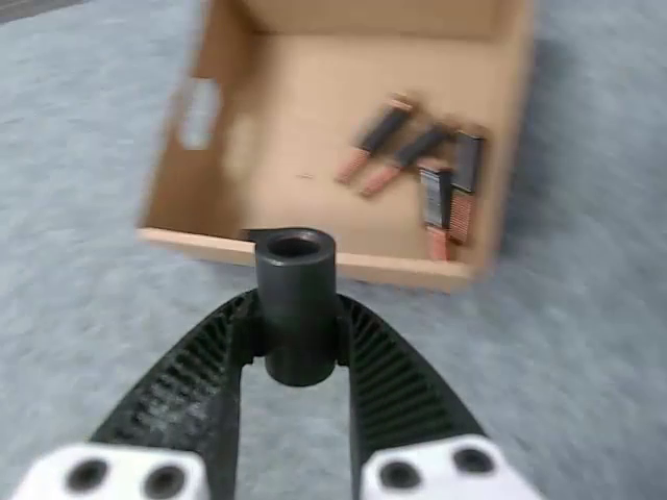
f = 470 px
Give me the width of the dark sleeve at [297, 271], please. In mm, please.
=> approximately 20mm
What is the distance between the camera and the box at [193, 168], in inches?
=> approximately 13.0in
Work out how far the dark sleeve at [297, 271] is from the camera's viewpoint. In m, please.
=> approximately 0.112m
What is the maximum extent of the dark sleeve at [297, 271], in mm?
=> approximately 43mm
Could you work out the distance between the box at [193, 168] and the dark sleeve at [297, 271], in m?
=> approximately 0.240m
